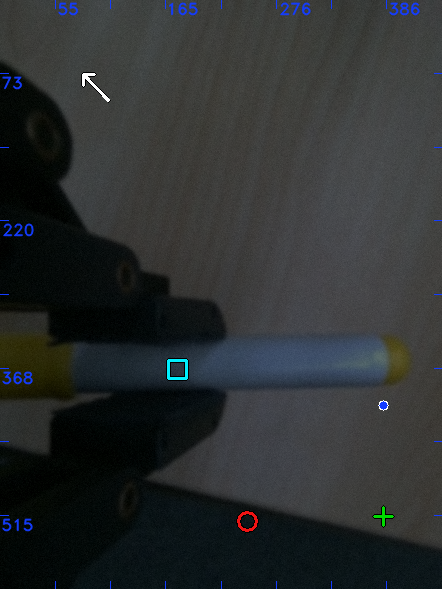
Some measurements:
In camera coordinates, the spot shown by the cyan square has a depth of 10cm.
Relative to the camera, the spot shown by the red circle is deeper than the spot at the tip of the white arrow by 65cm.
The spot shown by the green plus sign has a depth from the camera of 19cm.
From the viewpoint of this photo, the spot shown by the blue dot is 19cm away.
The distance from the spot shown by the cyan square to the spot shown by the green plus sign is 15cm.
